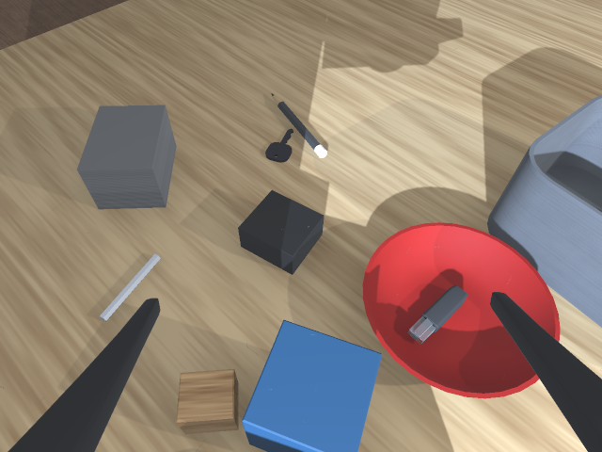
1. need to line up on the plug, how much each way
0.090 m right, then 0.104 m down
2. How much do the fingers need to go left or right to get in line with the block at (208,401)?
0.061 m left
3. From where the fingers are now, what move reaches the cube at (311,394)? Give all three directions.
0.002 m left, then 0.095 m down, then 0.052 m forward
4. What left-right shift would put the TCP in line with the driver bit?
0.135 m left
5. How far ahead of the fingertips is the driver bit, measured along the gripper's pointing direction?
approx. 0.158 m
